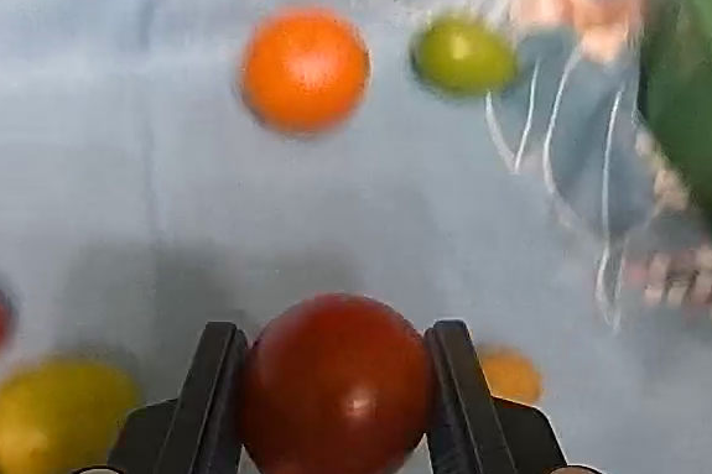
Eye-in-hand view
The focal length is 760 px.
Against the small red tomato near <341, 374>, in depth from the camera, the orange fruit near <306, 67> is farther.
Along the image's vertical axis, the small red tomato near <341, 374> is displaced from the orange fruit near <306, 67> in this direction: down.
